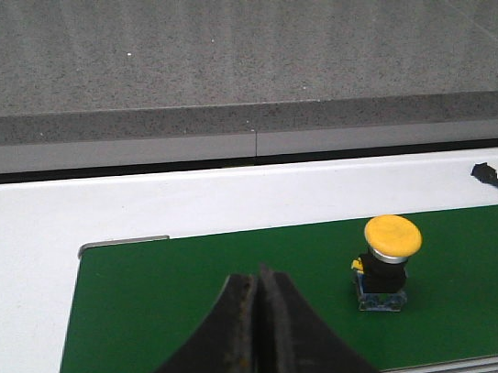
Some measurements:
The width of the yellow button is 38 millimetres.
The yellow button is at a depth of 315 millimetres.
